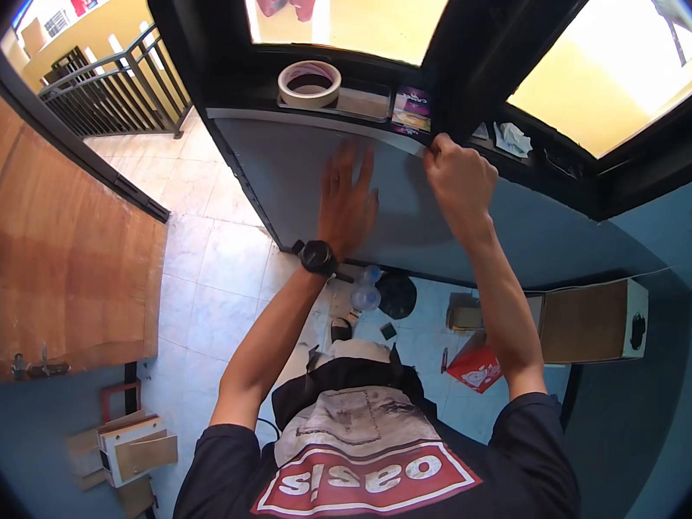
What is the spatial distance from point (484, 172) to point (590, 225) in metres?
0.43

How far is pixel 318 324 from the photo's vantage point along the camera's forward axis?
138.1 cm

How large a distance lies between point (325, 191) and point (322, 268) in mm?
121

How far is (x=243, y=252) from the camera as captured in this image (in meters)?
1.45

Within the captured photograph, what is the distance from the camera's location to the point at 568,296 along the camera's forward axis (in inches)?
37.11

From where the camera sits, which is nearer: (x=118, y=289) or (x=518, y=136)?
(x=518, y=136)

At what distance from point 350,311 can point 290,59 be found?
1238 mm

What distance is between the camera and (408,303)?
138.2cm

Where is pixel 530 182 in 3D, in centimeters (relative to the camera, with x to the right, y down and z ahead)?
(35.0, -14.6, 40.6)

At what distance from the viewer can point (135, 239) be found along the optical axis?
1066mm

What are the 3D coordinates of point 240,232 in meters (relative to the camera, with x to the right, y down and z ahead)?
(-0.614, -0.159, 1.476)

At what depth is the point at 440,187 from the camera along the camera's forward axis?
0.31m

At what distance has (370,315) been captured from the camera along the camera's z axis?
55.72 inches

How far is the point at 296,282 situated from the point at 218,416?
23.8 cm

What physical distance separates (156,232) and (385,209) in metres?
1.35

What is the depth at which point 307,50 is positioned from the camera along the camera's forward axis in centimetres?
31.4

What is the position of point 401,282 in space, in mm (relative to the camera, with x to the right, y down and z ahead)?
(295, 124, 1411)

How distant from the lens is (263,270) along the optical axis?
4.739 feet

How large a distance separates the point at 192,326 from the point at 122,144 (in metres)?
1.68

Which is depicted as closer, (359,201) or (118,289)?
(359,201)
